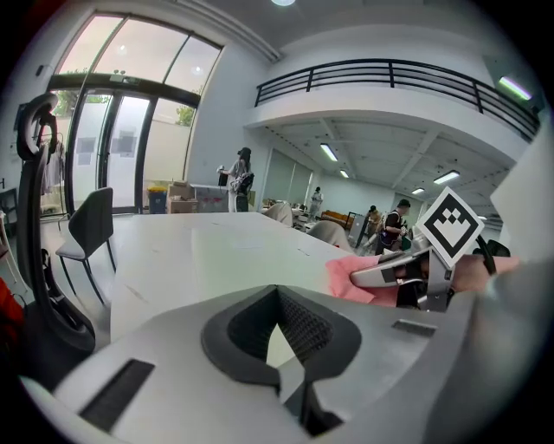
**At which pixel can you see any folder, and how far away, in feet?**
I don't see the folder anywhere in the frame.

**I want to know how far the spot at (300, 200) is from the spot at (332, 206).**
Roughly 5.3 feet.

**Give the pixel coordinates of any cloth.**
(340, 270)

